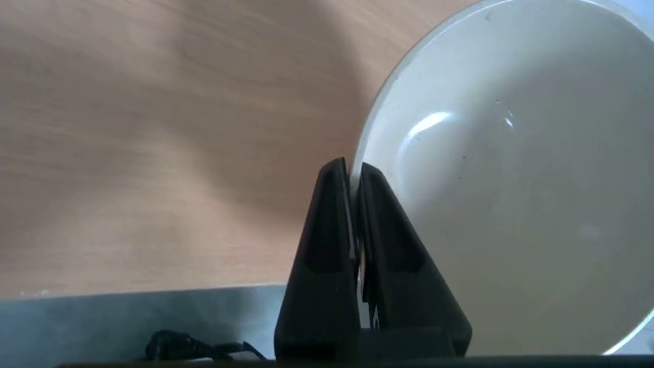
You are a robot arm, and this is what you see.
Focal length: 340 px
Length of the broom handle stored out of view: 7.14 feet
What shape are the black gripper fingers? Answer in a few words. Long and tapered
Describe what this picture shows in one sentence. A black two-fingered gripper is at the rim of a white bowl, with a light brown wood-grain surface on the left and a dark cable near the bottom.
Tell me the distance from the viewpoint to the bowl at pixel (x=512, y=175). (in inches) 7.1
which one closer to camera, the spot at pixel (x=560, y=128) or the spot at pixel (x=45, y=143)? spot at pixel (x=45, y=143)
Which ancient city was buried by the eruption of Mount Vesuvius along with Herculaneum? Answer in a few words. Pompeii, in Roman Italy
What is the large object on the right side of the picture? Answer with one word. Bowl
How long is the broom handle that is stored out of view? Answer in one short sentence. The broom handle is 7.14 feet long.
